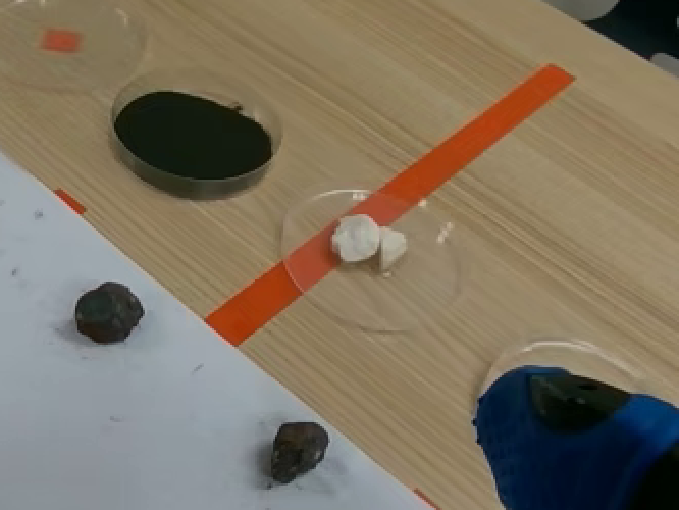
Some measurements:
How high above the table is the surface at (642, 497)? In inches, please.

8.0in

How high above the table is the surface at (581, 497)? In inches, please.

7.7in

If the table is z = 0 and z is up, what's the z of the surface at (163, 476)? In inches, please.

0.0in

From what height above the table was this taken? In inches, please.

10.9in

